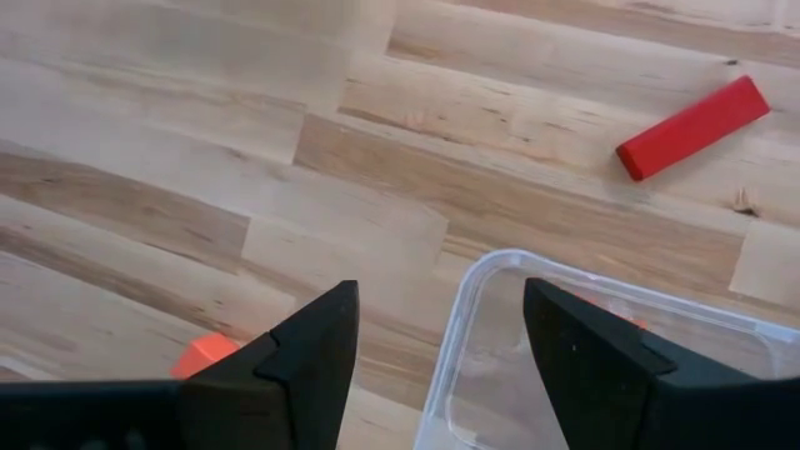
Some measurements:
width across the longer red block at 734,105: 2.4 cm
